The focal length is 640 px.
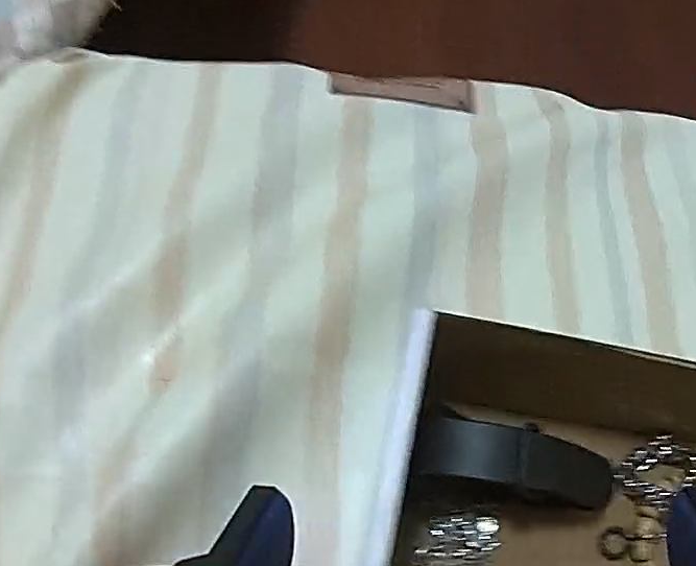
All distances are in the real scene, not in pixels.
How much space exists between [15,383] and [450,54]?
2.936 ft

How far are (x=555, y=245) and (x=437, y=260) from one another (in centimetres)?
5.6

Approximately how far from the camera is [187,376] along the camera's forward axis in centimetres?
22.8

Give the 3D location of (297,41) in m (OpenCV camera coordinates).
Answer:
(-0.092, -0.386, 0.980)

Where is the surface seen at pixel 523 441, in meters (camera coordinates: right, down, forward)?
(0.052, 0.048, 0.183)

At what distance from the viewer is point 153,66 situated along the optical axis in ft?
1.07

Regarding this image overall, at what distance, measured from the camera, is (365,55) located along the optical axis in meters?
0.97

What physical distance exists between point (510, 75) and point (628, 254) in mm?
767

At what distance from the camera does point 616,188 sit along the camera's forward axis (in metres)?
0.29

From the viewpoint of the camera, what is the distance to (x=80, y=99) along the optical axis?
309 millimetres

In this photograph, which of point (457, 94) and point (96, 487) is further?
point (457, 94)

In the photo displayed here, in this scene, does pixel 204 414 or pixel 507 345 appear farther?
pixel 204 414

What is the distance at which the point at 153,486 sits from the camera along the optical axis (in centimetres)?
20.6

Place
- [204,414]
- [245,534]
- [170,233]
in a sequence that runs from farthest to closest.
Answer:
[170,233] → [204,414] → [245,534]

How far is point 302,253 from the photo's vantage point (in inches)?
10.10

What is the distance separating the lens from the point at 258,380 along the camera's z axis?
227 mm

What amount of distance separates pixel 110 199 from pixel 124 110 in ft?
0.19

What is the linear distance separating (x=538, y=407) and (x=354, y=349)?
7.3 centimetres

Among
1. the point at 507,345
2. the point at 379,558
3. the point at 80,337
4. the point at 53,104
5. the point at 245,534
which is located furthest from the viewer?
the point at 53,104

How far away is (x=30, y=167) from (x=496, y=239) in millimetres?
228

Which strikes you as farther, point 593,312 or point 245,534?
point 593,312

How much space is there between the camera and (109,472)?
205 millimetres

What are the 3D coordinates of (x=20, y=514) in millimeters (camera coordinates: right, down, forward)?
(-132, 85, 215)
